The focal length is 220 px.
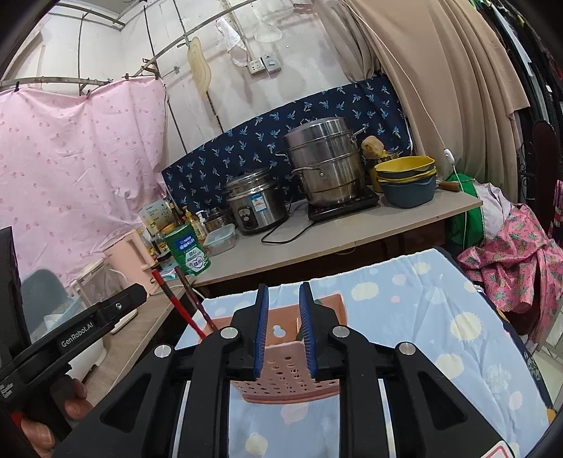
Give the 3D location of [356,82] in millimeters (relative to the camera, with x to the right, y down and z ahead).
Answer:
(382, -798, 878)

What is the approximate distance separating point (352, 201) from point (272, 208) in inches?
13.71

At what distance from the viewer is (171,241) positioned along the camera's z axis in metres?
0.737

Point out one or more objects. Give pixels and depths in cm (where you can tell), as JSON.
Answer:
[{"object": "holder", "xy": [282, 366], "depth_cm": 22.3}, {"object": "red chopsticks", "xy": [179, 307]}]

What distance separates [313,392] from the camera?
249 millimetres

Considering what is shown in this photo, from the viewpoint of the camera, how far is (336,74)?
97.4cm

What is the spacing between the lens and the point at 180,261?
767mm

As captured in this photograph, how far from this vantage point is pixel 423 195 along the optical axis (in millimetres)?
622

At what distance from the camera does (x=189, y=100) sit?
1.096 m

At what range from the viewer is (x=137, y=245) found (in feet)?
2.157

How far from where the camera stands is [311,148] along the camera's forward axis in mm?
728

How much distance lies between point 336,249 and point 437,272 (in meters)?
0.299

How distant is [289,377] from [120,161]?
1.236 metres

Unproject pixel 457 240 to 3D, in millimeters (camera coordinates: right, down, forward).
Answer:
(712, 14, 678)

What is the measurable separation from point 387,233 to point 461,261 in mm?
414

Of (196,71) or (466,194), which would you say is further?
(196,71)

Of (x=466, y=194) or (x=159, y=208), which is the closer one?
(x=466, y=194)

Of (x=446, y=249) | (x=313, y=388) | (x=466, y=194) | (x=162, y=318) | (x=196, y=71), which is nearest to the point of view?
(x=313, y=388)
